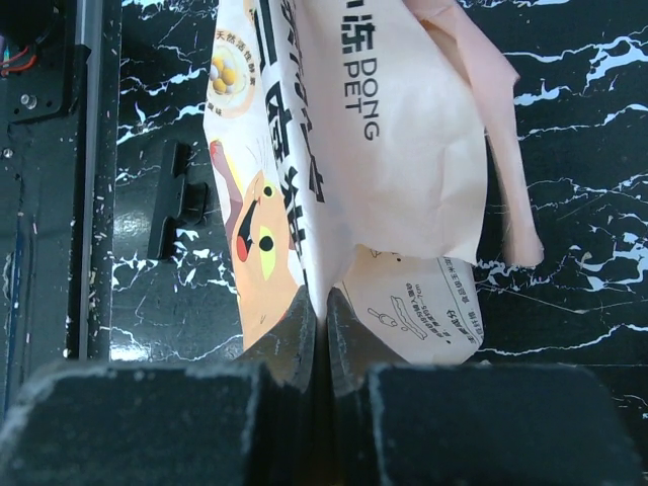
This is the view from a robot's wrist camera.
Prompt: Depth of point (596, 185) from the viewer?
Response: 0.248 metres

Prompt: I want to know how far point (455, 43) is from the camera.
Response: 0.157 metres

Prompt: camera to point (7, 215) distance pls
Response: 0.372 metres

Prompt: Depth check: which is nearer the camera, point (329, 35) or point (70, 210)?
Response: point (329, 35)

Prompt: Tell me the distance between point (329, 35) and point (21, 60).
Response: 0.390 metres

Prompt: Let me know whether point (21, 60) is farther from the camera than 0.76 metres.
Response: no

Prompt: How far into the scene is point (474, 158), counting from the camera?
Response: 0.156 metres

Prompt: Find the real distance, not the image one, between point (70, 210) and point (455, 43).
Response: 0.353 metres

